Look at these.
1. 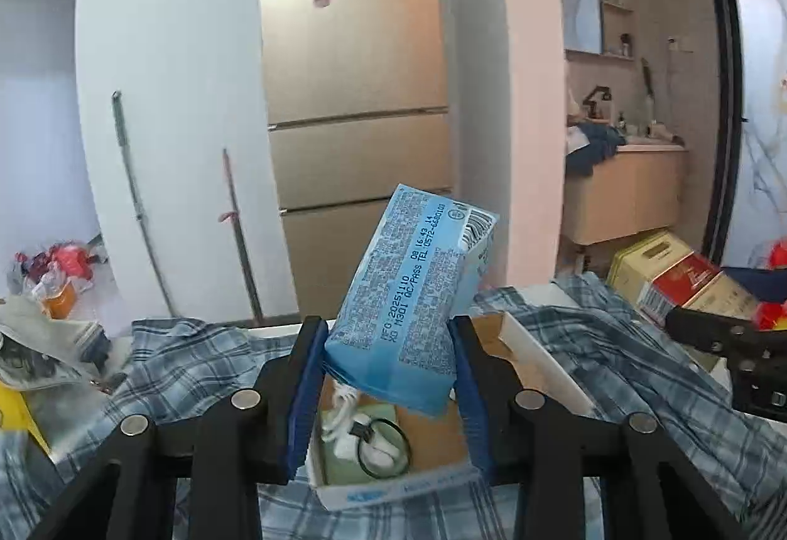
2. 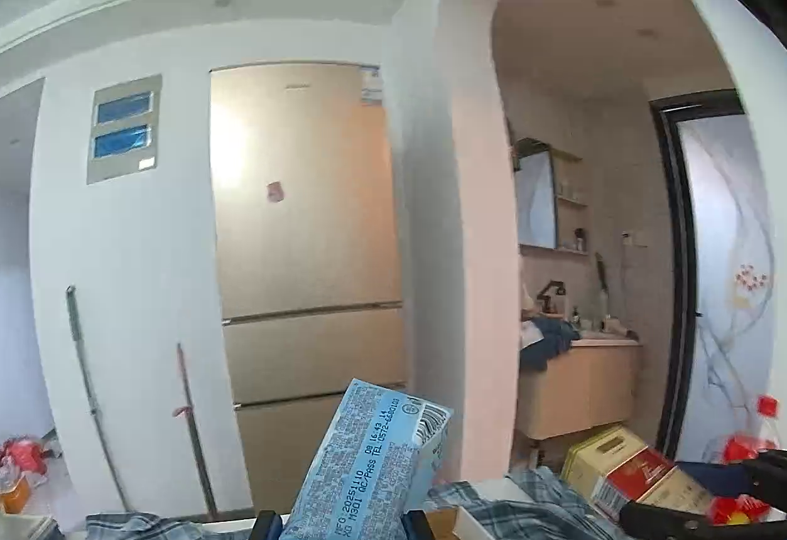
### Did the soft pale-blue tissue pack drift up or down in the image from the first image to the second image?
down

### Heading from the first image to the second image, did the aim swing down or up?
up

